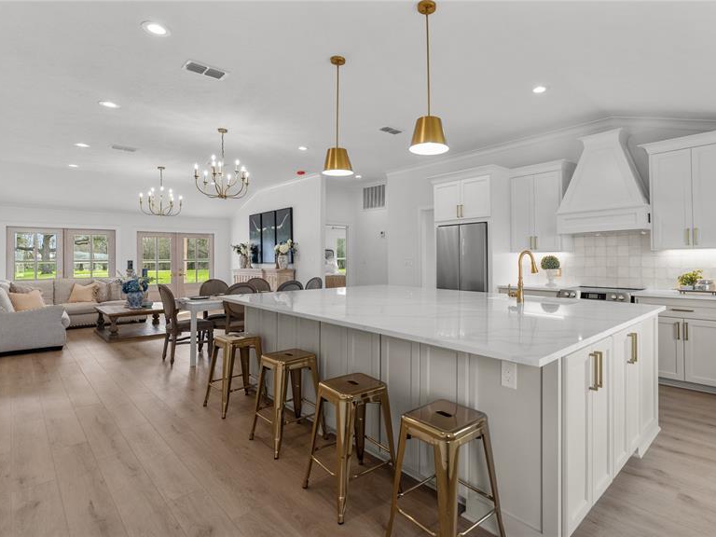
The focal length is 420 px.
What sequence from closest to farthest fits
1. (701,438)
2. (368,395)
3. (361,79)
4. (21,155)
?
1. (368,395)
2. (701,438)
3. (361,79)
4. (21,155)

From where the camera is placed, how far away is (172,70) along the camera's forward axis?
3.62 meters

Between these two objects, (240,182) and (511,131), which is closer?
(511,131)

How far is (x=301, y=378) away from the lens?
10.6 ft

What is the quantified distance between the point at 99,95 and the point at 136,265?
6.79m

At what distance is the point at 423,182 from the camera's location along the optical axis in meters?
6.70

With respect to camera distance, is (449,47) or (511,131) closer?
(449,47)

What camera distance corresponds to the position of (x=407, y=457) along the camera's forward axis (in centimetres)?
232

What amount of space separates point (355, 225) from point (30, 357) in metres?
5.87

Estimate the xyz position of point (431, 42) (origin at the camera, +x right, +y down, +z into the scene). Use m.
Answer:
(0.53, -1.60, 2.90)

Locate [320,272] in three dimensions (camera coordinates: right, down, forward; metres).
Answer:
(-0.67, 0.08, 7.96)

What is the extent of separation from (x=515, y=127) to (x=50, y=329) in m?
6.54

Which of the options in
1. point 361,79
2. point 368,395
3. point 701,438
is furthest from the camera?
point 361,79

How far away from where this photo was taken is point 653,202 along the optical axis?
3860mm

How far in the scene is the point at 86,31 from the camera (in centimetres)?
306

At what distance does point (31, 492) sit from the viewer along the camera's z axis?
2.41m

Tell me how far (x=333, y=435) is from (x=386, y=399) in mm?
906

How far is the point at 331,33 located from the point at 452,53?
0.90 meters

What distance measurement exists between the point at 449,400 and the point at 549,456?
0.52m

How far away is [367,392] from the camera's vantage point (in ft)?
6.95

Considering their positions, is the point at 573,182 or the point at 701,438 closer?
the point at 701,438

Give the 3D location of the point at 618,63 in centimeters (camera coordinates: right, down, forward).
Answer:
(199, -156, 295)

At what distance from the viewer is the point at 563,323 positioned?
2006 mm
